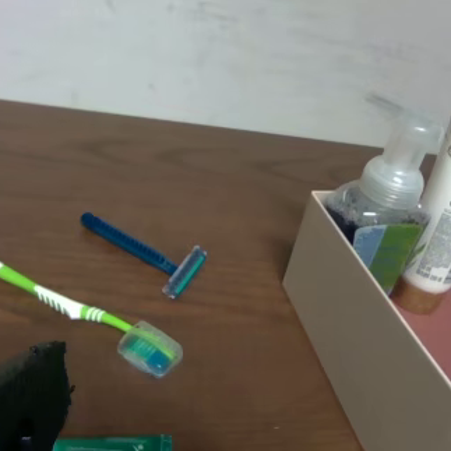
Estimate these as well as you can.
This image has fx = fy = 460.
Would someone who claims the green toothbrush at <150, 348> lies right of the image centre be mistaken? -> yes
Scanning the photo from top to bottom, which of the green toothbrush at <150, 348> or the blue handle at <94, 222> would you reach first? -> the blue handle
